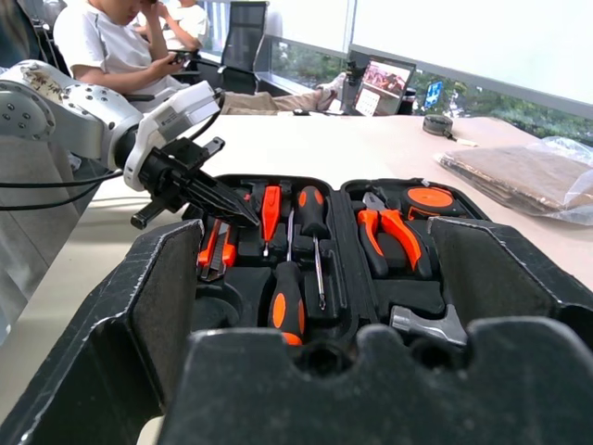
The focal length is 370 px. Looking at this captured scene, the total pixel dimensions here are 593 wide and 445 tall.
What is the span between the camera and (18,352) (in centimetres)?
23.7

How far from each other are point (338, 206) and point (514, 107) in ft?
2.434

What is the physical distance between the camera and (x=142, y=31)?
1.383 m

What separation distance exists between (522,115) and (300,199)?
761 mm

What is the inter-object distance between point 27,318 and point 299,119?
60.5cm

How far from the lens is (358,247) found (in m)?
0.315

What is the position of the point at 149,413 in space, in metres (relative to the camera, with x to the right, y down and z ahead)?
(-0.026, 0.036, 0.066)

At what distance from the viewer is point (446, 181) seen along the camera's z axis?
52.3 cm

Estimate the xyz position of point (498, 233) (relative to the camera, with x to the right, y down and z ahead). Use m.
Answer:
(0.042, 0.003, 0.074)

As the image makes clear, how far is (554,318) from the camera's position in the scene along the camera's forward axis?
5.8 cm

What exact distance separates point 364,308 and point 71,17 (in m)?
1.288

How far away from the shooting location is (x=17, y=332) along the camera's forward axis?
0.252m

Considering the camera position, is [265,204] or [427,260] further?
[265,204]

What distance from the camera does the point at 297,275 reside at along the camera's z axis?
11.23 inches

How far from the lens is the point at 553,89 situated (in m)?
0.780

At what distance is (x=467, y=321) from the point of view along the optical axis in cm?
8.3

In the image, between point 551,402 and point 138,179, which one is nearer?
point 551,402

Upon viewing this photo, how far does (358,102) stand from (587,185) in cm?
78.7

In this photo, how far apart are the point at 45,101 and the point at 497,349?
0.356m

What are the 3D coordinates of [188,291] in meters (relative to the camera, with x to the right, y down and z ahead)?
(-0.024, 0.017, 0.086)

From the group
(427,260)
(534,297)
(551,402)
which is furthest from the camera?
(427,260)

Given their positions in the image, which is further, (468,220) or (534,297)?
(468,220)

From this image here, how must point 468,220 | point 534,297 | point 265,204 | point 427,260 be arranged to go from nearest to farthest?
point 534,297, point 468,220, point 427,260, point 265,204
